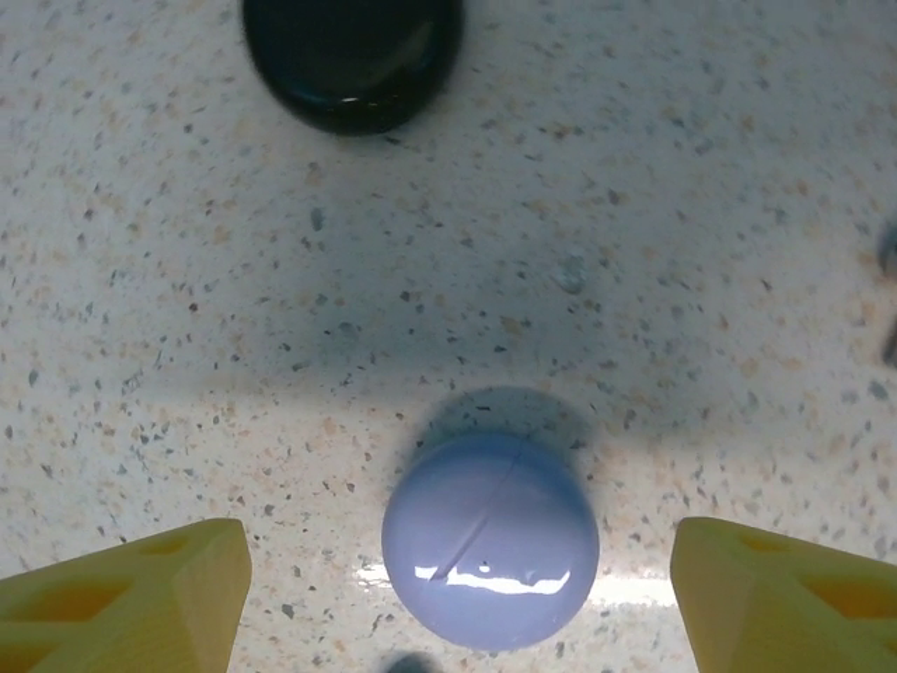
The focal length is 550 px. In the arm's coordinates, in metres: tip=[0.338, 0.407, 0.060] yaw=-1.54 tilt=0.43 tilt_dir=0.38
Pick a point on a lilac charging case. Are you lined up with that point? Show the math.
Lilac charging case: pixel (491, 540)
Where the gripper would land: (475, 496)
Gap right in the picture ~ 0.004 m
Gap up in the picture ~ -0.010 m
Picture right, in the arm's axes = (cos(yaw), sin(yaw)) = (cos(-1.54), sin(-1.54)) = (0.031, -1.000)
Picture up, in the arm's axes = (-sin(yaw), cos(yaw)) = (1.000, 0.031)
Move = gap right * picture right + gap up * picture up = 0.004 * (0.031, -1.000) + (-0.010) * (1.000, 0.031) = (-0.010, -0.004) m
New position = tip + move = (0.338, 0.407) + (-0.010, -0.004) = (0.328, 0.403) m
Length of the move = sqrt((-0.010)**2 + (-0.004)**2) = 0.011 m
Lined up (within 0.02 m)? 0.011 < 0.02, so yes
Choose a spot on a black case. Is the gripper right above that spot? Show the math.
Black case: pixel (351, 49)
Where the gripper would land: (475, 496)
Gap right in the picture ~ -0.024 m
Gap up in the picture ~ 0.095 m
Picture right, in the arm's axes = (cos(yaw), sin(yaw)) = (cos(-1.54), sin(-1.54)) = (0.031, -1.000)
Picture up, in the arm's axes = (-sin(yaw), cos(yaw)) = (1.000, 0.031)
Move = gap right * picture right + gap up * picture up = -0.024 * (0.031, -1.000) + 0.095 * (1.000, 0.031) = (0.094, 0.027) m
New position = tip + move = (0.338, 0.407) + (0.094, 0.027) = (0.432, 0.434) m
Length of the move = sqrt(0.094**2 + 0.027**2) = 0.098 m
Lined up (within 0.02 m)? 0.098 >= 0.02, so no
